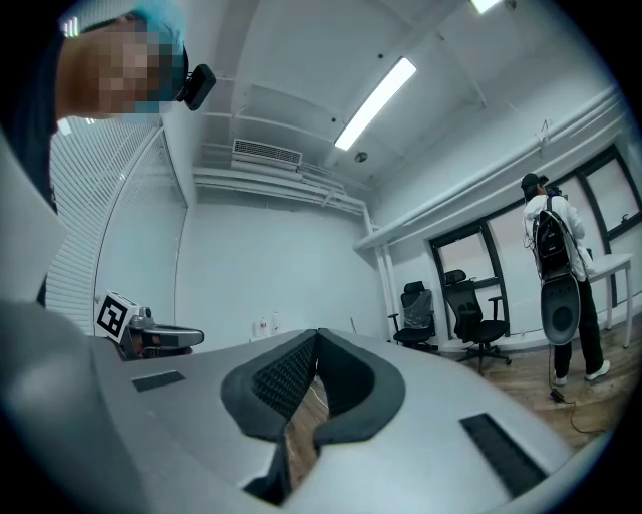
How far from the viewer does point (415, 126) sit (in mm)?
1792

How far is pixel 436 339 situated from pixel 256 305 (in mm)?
2887

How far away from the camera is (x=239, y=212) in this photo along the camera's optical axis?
87.82 inches

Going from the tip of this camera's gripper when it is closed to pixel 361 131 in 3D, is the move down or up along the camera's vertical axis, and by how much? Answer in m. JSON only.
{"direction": "up", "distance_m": 1.515}

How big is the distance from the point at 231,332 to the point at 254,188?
204.0 centimetres

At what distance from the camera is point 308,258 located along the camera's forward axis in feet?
8.34

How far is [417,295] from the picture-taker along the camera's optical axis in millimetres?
2249

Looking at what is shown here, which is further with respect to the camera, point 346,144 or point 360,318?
point 360,318

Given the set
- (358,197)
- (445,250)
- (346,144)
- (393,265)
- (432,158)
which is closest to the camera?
(346,144)

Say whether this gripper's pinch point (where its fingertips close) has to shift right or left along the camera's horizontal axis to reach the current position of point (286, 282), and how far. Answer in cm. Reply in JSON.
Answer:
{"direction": "left", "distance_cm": 45.8}

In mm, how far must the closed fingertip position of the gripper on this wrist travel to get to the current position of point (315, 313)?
2349

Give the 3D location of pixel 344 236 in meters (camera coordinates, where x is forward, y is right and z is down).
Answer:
(3.096, 0.568, -0.380)

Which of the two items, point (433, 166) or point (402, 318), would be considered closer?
point (433, 166)

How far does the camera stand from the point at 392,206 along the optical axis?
2.63 m

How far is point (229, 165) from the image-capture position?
2.04 metres

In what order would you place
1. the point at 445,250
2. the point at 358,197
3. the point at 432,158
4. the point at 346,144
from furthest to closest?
the point at 358,197 > the point at 445,250 > the point at 432,158 > the point at 346,144

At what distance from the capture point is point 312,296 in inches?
92.71

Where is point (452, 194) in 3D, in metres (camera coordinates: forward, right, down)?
(1.401, 1.645, -0.733)

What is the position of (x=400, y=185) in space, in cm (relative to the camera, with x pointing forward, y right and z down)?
(246.1, 155.1, -129.1)

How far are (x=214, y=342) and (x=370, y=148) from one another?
3847 millimetres

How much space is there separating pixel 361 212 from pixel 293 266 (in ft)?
6.18

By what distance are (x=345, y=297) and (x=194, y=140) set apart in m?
3.29

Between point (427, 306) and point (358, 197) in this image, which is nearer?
point (427, 306)

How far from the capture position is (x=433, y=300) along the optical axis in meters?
2.05

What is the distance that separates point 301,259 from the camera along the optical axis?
247.4 cm

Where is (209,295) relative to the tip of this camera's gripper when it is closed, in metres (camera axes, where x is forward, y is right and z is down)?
(1.602, -1.409, 0.485)

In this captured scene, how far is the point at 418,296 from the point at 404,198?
1.73 metres
